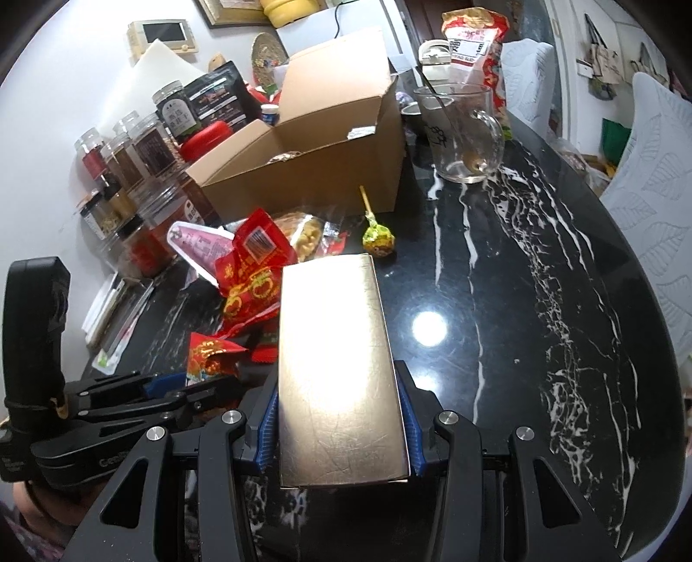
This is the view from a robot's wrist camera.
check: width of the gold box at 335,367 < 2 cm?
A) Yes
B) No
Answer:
B
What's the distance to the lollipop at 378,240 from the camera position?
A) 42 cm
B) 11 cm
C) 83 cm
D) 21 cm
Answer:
D
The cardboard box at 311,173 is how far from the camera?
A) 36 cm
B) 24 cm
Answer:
B
